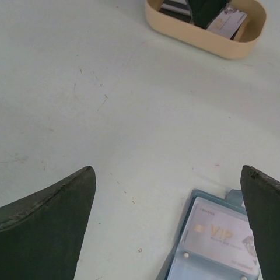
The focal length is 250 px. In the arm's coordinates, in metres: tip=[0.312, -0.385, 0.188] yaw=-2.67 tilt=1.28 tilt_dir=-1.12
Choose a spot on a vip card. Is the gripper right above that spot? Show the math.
Vip card: at (216, 235)
Going straight down, the gripper lands at: (159, 209)
Error right in the picture: about 0.066 m
Error up in the picture: about -0.030 m
Picture right, in the arm's axes = (cos(yaw), sin(yaw)) = (cos(-2.67), sin(-2.67)) = (-0.891, -0.454)
Picture up, in the arm's axes = (-sin(yaw), cos(yaw)) = (0.454, -0.891)
Move = error right * picture right + error up * picture up = 0.066 * (-0.891, -0.454) + (-0.030) * (0.454, -0.891) = (-0.072, -0.003) m
Goal = tip + move = (0.312, -0.385) + (-0.072, -0.003) = (0.240, -0.388) m
Distance to move = sqrt((-0.072)^2 + (-0.003)^2) = 0.072 m
Lined up (within 0.02 m)? 0.072 >= 0.02, so no
